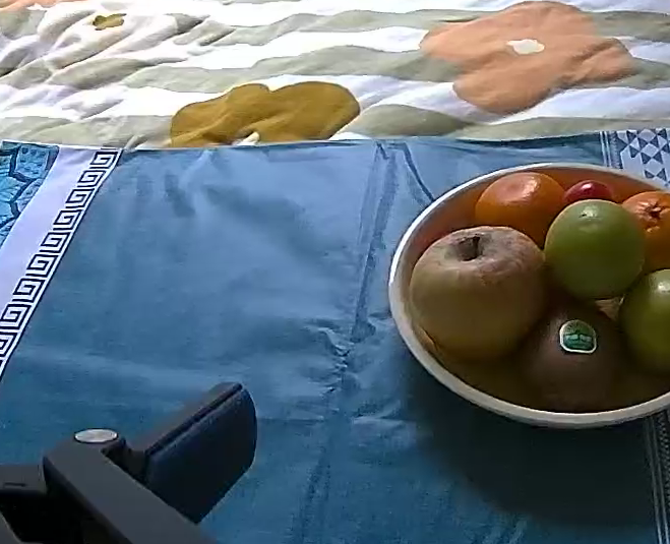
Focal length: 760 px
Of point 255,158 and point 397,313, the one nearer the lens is point 397,313.
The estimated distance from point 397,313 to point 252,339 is 9.9 centimetres.
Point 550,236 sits 38.9 centimetres from the camera.
